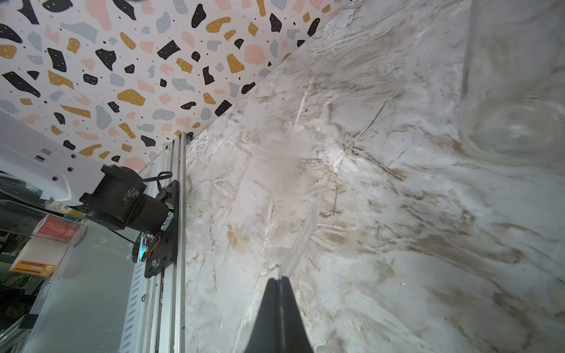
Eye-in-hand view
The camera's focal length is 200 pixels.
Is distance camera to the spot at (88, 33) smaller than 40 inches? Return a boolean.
True

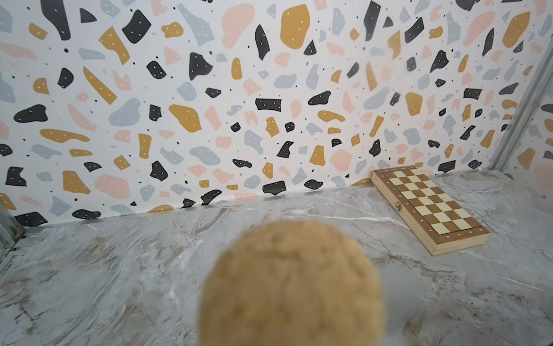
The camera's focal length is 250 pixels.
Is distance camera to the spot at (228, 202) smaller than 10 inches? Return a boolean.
False

